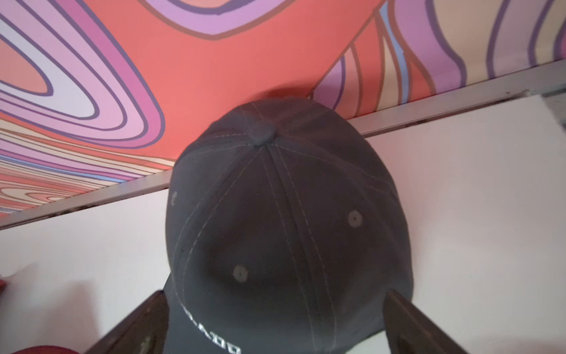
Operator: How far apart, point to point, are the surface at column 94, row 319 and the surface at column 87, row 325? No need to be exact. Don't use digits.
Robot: one centimetre
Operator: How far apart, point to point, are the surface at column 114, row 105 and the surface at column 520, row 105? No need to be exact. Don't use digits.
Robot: thirty-seven centimetres
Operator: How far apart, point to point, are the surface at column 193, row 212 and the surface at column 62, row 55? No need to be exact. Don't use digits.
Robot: eighteen centimetres
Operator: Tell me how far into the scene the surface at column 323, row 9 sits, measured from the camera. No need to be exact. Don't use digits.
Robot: sixteen centimetres
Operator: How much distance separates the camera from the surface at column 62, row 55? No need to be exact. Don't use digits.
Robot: eighteen centimetres
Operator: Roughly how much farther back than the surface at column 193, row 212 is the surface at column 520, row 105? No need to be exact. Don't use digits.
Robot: six centimetres
